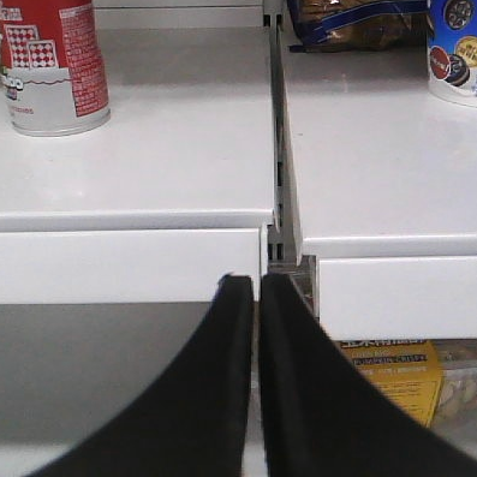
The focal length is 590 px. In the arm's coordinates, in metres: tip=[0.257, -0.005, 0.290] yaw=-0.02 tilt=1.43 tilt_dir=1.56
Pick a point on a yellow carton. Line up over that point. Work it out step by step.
Yellow carton: pixel (403, 368)
Where the gripper would land: (259, 438)
Offset right in the picture ≈ 0.101 m
Offset up in the picture ≈ 0.220 m
Picture right, in the arm's axes = (cos(yaw), sin(yaw)) = (cos(-0.02), sin(-0.02)) = (1.000, -0.020)
Picture up, in the arm's axes = (-sin(yaw), cos(yaw)) = (0.020, 1.000)
Move = offset right × picture right + offset up × picture up = 0.101 × (1.000, -0.020) + 0.220 × (0.020, 1.000) = (0.105, 0.218) m
Target = tip + move = (0.257, -0.005) + (0.105, 0.218) = (0.362, 0.213) m
Distance to move = √(0.105² + 0.218²) = 0.242 m
Already lined up (within 0.02 m)? 0.242 ≥ 0.02, so no
